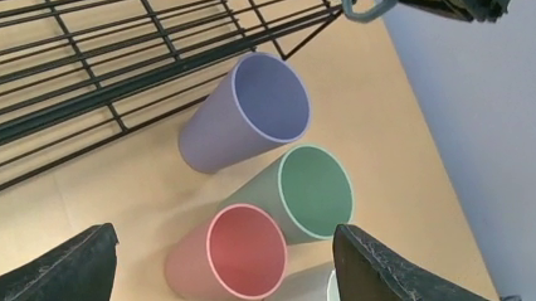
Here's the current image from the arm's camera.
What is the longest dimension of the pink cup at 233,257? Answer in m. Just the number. 0.105
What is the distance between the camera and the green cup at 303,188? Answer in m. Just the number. 0.479
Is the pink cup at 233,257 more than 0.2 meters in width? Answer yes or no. No.
